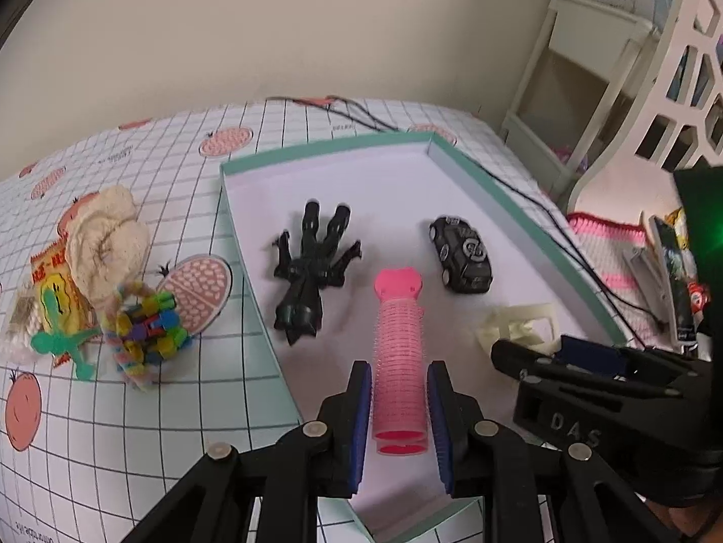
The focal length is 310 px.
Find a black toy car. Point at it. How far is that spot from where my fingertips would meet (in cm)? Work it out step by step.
Where the fingertips would meet: pixel (395, 372), depth ≈ 13.1 cm
Black toy car: pixel (463, 261), depth ≈ 20.7 cm
Ahead = object depth - fingertip depth = 20.7 - 13.1 = 7.6 cm
Right of the fingertips ≈ 4.6 cm
Down from the fingertips ≈ -5.5 cm
Distance = √(ahead² + right² + down²) = √(7.6² + 4.6² + (-5.5)²) = 10.4 cm
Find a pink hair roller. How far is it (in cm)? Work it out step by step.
Pixel: (399, 347)
Edges: (374, 362), (424, 360)
Span in pixels = √((424 - 374)² + (362 - 360)²) = 50 px
True span ≈ 2.3 cm
Distance from the camera = focal length · true span / span in pixels = 310 · 2.3 / 50 = 14.3 cm
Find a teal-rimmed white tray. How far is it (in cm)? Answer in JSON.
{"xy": [321, 153], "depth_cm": 26.9}
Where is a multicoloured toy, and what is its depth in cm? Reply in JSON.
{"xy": [143, 327], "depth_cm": 12.7}
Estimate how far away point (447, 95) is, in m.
0.47
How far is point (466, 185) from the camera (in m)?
0.30
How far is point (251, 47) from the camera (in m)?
0.32
